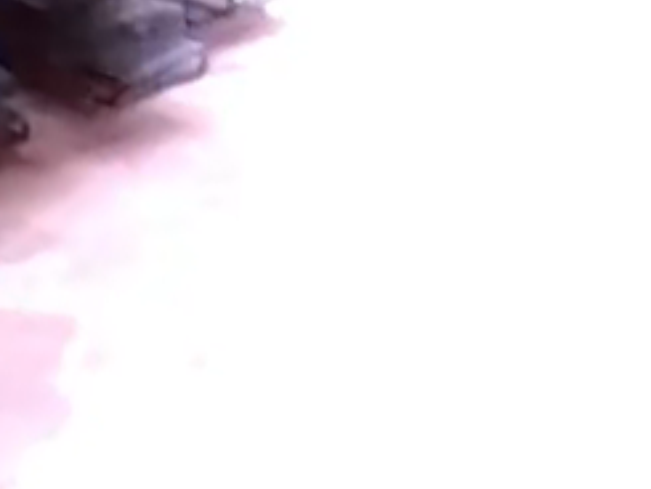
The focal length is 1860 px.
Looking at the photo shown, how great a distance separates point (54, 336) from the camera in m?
1.78

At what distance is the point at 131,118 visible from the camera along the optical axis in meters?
2.09

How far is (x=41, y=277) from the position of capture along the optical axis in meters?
1.86

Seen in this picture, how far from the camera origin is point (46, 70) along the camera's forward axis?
2.03 meters

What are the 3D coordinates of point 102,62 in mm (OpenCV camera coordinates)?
(-248, -203, 2059)

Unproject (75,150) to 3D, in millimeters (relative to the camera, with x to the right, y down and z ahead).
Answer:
(-274, -104, 2033)

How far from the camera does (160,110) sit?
83.52 inches

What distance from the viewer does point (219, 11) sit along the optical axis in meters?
2.23

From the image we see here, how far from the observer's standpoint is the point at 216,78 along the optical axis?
2146 millimetres

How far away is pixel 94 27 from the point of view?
2059 millimetres

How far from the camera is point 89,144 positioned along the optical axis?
2.05 m
